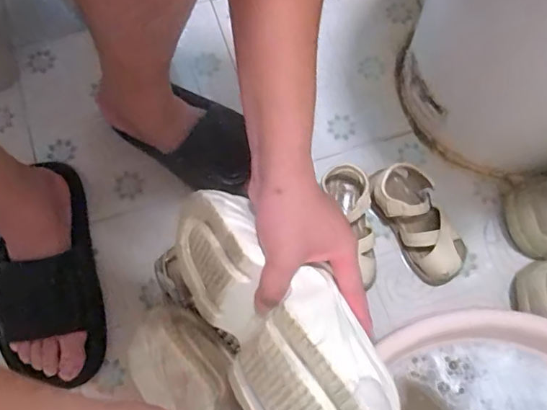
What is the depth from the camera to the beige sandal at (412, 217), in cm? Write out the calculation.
Edge pixels: (388, 166), (450, 281)
Real size parallel to the image plane ≈ 16.0 cm
Size in pixels = sqrt((450 - 388)^2 + (281 - 166)^2) = 131 px
Focal length ≈ 480 px
Distance = focal length * real size / size in pixels = 480 * 16.0 / 131 = 58.6 cm
